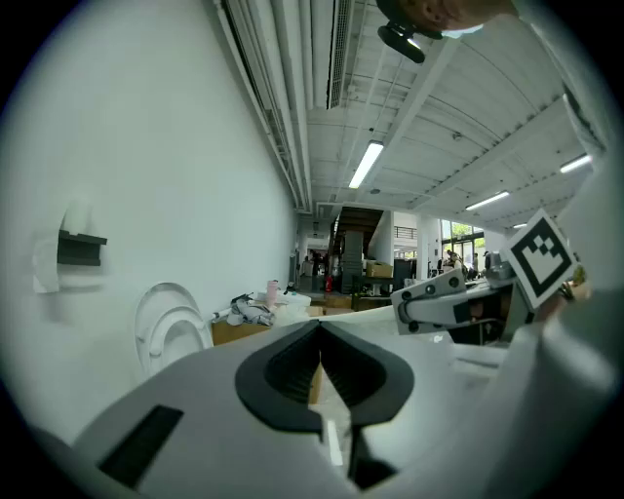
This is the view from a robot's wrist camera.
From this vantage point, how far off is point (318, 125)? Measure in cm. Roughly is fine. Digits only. 174
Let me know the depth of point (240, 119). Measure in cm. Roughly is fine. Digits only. 102
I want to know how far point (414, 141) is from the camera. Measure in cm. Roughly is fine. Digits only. 169
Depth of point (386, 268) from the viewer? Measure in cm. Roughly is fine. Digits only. 353
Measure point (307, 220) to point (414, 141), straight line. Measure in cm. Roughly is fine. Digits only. 375
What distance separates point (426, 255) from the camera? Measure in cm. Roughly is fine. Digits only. 345
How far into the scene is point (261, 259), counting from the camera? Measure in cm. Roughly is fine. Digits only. 198
